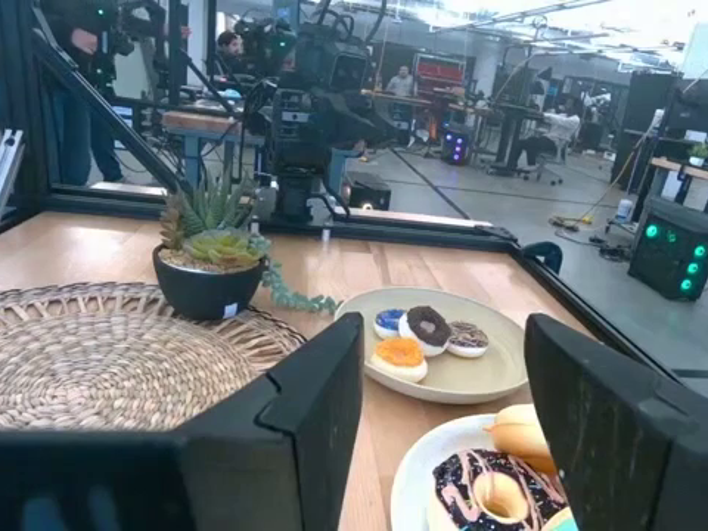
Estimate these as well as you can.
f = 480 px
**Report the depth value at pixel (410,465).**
Maybe 30 cm.

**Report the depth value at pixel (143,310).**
Maybe 47 cm.

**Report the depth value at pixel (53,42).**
Maybe 65 cm.

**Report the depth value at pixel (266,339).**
Maybe 45 cm.

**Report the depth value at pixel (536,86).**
Maybe 470 cm.

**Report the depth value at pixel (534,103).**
Maybe 475 cm.

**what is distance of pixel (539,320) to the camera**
Somewhere near 10 cm.

